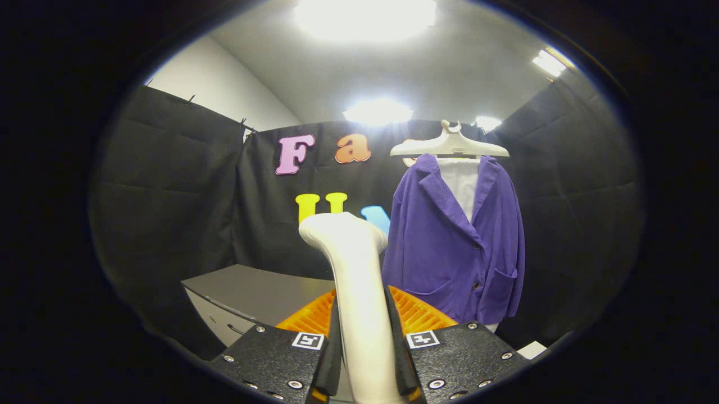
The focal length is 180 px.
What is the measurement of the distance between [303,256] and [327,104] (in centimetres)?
267.1

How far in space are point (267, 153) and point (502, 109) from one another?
3.563 meters

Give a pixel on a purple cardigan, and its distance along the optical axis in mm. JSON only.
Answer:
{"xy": [455, 247], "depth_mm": 398}

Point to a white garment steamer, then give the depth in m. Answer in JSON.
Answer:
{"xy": [355, 280], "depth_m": 0.119}

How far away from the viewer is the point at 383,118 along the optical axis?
115.7 cm

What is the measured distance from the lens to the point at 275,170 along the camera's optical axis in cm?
104.6

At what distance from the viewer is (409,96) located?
224.5cm

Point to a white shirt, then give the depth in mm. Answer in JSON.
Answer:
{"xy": [462, 188], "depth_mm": 428}

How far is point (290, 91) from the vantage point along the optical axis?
191.3 centimetres

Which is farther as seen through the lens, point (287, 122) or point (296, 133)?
point (287, 122)

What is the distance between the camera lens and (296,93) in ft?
6.591

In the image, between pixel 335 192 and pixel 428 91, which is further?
pixel 428 91

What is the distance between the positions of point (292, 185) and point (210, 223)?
0.583 metres

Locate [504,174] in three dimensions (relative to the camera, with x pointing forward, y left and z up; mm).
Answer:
(398, -391, 110)

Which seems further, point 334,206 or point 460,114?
point 460,114

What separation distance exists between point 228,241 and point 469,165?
4.241 ft

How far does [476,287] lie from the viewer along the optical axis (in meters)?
0.359

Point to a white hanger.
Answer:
(449, 147)

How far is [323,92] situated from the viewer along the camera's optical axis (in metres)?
2.108

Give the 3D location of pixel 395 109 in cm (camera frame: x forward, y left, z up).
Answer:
(266.4, -51.1, 194.9)

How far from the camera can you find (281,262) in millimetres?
957
